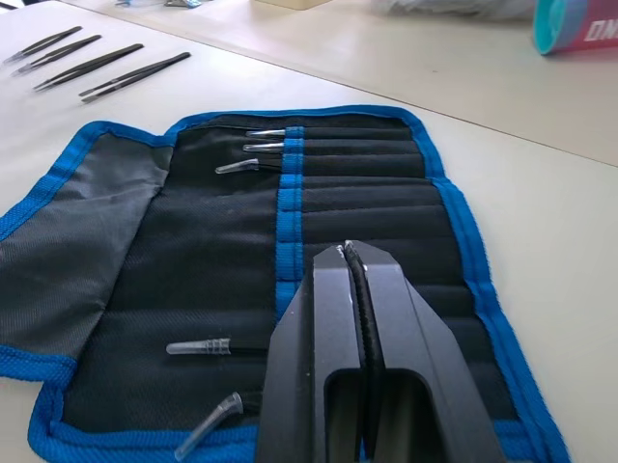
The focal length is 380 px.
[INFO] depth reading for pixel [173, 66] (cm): 36
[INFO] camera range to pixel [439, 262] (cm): 16
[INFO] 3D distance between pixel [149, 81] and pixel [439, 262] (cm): 31
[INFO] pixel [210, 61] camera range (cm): 36
